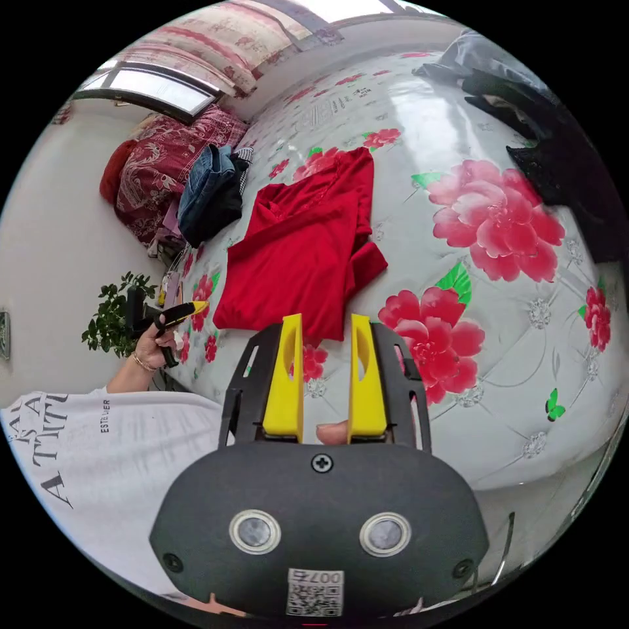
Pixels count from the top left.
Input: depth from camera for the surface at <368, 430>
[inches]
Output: 2.2 in from the camera.
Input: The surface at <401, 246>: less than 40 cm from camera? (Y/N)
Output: Y.
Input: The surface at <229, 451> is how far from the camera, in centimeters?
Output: It's about 4.5 cm away.
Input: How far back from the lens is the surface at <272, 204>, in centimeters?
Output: Roughly 40.6 cm.
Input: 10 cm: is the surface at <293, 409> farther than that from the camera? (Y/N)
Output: N.
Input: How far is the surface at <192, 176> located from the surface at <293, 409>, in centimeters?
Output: Around 84.6 cm, point to point.
